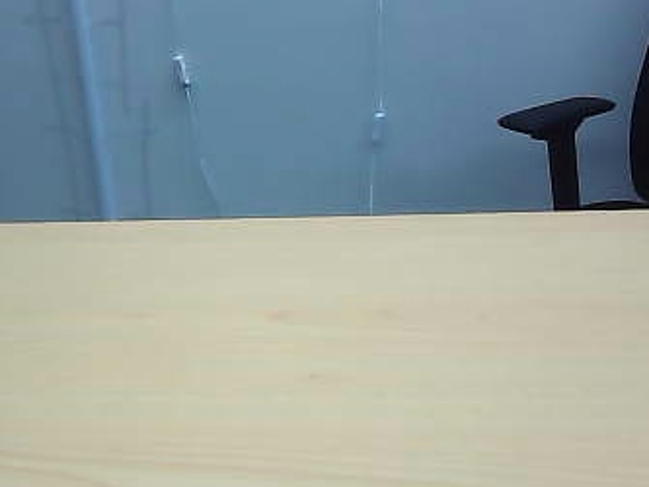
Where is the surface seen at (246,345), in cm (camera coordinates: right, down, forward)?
(-4.9, 6.5, 55.8)

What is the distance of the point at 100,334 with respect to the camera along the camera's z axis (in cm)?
57.5

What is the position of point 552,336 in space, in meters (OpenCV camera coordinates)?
(0.146, 0.060, 0.579)

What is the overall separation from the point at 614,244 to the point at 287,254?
26.5 cm

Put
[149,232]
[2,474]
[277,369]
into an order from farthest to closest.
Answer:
[149,232] → [277,369] → [2,474]

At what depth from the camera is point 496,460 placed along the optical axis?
442 mm

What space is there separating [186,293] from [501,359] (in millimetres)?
233

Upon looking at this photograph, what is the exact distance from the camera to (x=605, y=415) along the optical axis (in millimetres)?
483

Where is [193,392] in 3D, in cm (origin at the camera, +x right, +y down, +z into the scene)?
(-7.5, 8.6, 50.2)

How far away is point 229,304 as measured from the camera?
0.622m

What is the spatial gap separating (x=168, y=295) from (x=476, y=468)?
28.6 centimetres

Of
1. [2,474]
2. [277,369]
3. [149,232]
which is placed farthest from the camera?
[149,232]

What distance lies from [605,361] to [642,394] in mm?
42

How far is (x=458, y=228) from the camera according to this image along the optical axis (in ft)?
2.548

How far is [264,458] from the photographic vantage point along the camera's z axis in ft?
1.436

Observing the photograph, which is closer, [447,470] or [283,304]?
[447,470]

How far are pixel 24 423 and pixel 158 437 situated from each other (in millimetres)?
77

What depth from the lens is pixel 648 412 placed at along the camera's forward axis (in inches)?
19.20

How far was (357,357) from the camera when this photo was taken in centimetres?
54.5

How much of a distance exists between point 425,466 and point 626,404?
0.435 ft

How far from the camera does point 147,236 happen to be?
758 mm

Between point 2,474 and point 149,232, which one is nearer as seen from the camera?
point 2,474
